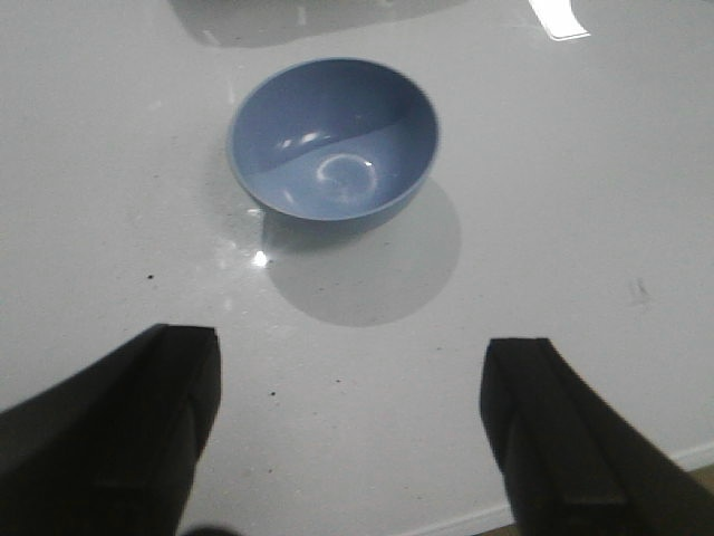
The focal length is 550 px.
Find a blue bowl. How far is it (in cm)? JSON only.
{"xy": [333, 140], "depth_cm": 40.9}
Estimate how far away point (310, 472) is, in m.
0.298
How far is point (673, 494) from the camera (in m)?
0.071
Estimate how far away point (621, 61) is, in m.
0.447
